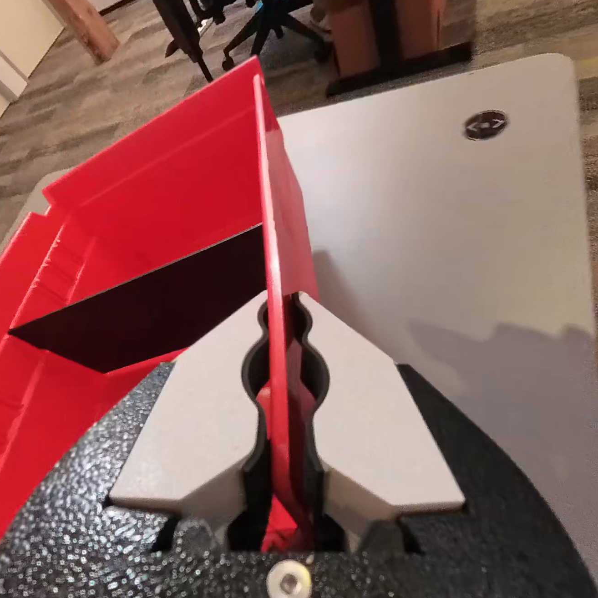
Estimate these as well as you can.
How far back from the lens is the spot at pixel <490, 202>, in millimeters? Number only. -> 293
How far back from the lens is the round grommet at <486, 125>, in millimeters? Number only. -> 333
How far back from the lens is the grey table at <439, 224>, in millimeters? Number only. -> 299
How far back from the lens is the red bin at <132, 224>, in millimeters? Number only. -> 335
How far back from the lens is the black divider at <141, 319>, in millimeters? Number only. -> 234
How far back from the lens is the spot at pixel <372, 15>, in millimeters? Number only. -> 1435
